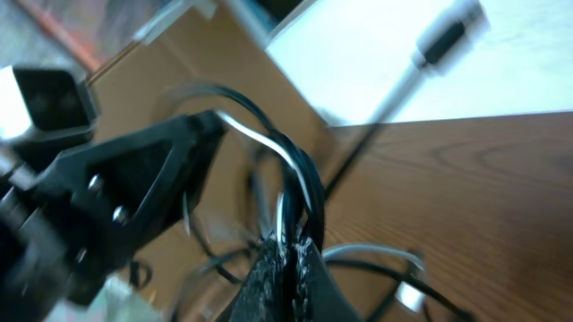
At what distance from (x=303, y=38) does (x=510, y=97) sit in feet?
1.583

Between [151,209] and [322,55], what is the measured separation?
2.306ft

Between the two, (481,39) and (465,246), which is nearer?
(465,246)

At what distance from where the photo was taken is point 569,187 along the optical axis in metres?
0.352

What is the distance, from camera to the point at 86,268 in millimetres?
150

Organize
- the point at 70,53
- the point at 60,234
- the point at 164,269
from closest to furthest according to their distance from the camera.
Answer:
the point at 60,234
the point at 70,53
the point at 164,269

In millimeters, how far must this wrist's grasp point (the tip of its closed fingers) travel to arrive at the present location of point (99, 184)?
113

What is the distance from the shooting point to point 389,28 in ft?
1.803

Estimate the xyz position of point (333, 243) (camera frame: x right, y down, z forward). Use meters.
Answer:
(0.098, 0.166, 0.570)

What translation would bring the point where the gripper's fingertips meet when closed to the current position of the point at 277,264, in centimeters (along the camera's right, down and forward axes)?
(-0.1, -0.8, -2.0)

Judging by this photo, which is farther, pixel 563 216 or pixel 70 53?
pixel 70 53

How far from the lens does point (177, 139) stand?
14.7 centimetres

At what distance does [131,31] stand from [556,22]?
3.002 feet

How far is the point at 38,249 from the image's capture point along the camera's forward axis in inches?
5.78

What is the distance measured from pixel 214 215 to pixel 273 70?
51.2 cm

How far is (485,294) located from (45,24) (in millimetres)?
1066

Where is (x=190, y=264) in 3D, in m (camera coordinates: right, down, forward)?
(-0.293, 0.330, 0.909)

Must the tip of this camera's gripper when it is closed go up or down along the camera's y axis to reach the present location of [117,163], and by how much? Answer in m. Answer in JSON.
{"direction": "up", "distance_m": 0.033}

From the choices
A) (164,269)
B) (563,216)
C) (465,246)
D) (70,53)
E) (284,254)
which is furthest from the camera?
(164,269)

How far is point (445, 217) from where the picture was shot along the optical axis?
17.31 inches

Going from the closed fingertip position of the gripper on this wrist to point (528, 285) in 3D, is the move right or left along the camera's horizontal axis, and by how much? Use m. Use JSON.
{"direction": "right", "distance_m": 0.262}

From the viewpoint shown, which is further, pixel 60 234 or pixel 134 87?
pixel 134 87

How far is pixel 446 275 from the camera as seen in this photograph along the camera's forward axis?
14.72 inches

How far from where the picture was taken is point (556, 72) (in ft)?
1.328

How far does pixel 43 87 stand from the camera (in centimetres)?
17.4

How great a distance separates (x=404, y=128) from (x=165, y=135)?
2.154 feet

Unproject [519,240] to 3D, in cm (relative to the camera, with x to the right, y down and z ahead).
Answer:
(28.4, 9.8, 34.6)
